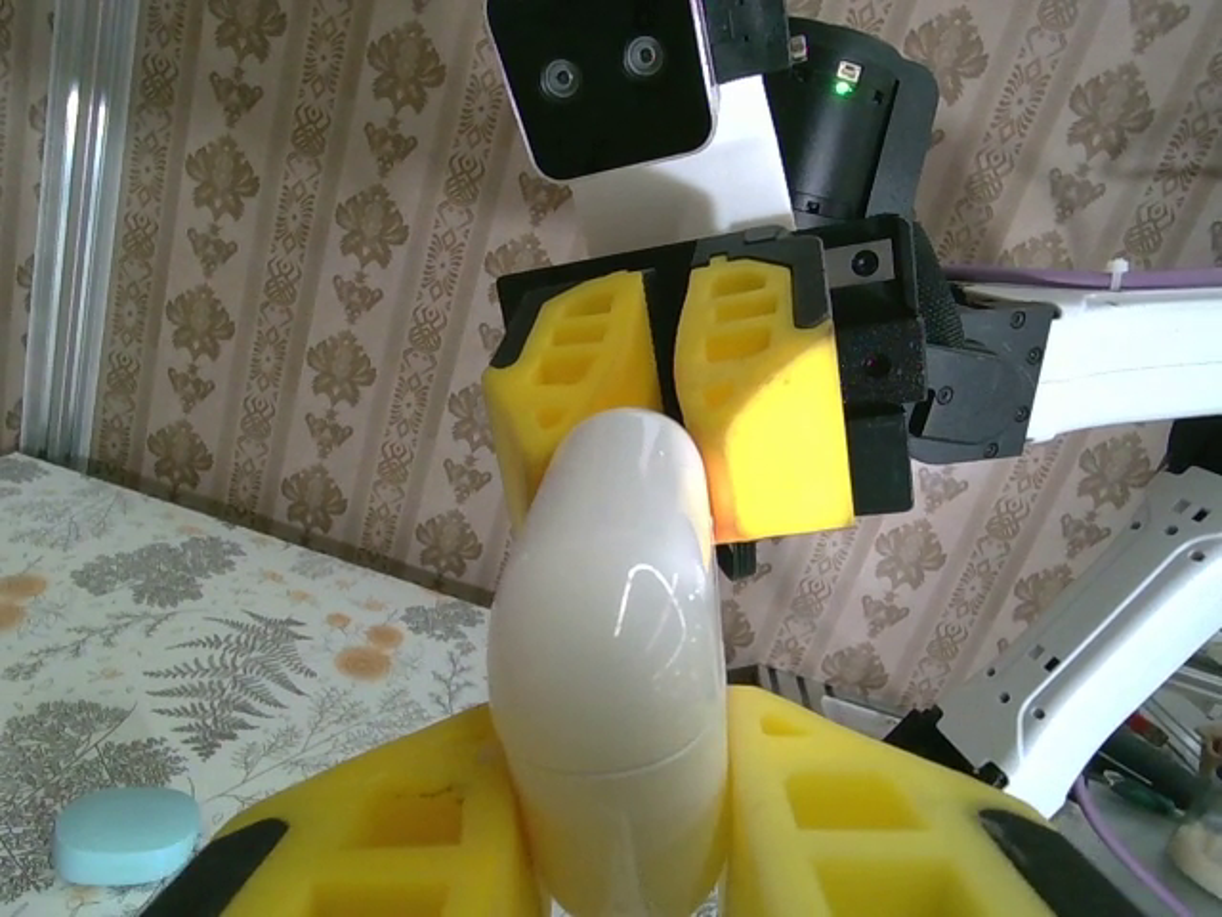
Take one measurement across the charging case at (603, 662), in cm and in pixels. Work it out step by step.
Real size: about 2.1 cm
Edges: (487, 662), (724, 662)
Size in the image = 724 - 487 = 237 px
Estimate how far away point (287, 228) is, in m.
0.668
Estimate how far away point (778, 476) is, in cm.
11.0
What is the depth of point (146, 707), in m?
0.451
